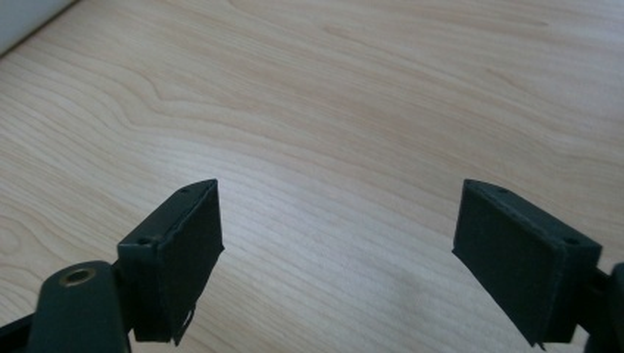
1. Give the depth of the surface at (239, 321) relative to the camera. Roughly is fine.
The depth is 15 cm.
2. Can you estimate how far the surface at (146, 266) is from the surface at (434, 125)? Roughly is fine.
The distance is about 17 cm.
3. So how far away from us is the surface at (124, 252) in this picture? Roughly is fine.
Around 6 cm.
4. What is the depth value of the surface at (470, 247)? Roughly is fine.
The depth is 9 cm.
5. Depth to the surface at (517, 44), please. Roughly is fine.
The depth is 21 cm.
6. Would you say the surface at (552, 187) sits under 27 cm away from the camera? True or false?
True.
